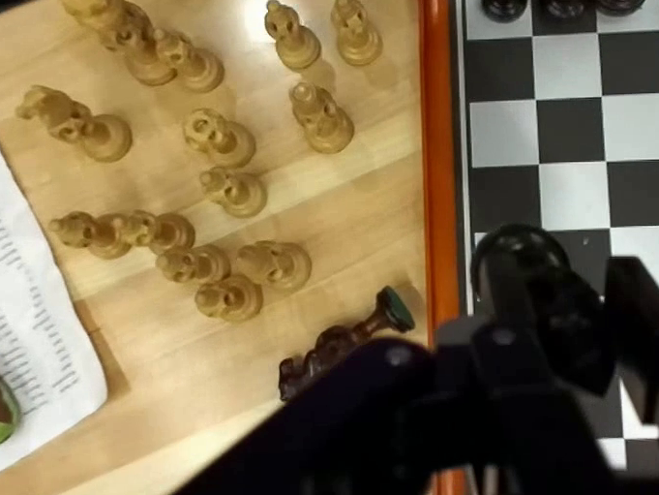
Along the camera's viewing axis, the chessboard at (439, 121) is 42.2cm out.
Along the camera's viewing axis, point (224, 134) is 42.0cm out.
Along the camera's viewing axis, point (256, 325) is 45.2cm out.
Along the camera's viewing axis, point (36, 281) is 48.4cm out.
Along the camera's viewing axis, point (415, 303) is 43.2cm out.
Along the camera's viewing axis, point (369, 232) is 44.2cm out.
